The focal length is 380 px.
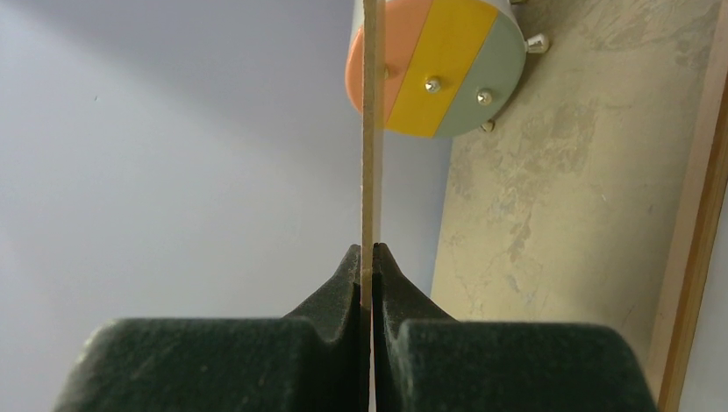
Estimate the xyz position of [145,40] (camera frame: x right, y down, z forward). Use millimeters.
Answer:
(-407, -307, 715)

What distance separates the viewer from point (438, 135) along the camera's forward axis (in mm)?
608

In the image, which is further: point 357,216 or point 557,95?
point 357,216

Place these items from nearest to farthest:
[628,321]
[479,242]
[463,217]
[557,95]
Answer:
[628,321]
[557,95]
[479,242]
[463,217]

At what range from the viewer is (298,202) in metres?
0.773

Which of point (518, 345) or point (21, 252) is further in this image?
point (21, 252)

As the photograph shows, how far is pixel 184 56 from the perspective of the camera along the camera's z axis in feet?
2.381

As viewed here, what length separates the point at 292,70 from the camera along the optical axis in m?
0.756

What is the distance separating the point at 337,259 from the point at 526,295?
414 mm

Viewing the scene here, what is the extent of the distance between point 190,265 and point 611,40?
29.63 inches

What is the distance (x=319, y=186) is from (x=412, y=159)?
0.656 feet

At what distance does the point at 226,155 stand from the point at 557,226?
0.595 metres

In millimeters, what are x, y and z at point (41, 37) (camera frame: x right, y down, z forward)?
(-576, -302, 691)

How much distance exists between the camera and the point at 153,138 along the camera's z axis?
2.380 feet

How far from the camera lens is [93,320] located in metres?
0.726

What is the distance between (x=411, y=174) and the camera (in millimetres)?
798

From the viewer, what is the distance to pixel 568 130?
43.5cm

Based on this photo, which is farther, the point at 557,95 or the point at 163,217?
the point at 163,217

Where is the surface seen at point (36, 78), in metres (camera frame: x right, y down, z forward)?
(-0.589, -0.229, 0.693)

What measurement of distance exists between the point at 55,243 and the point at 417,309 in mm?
860

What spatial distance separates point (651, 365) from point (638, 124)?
0.683 ft

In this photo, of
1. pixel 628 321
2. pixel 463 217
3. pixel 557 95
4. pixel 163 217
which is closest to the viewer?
pixel 628 321

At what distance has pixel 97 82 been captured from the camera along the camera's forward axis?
0.707m
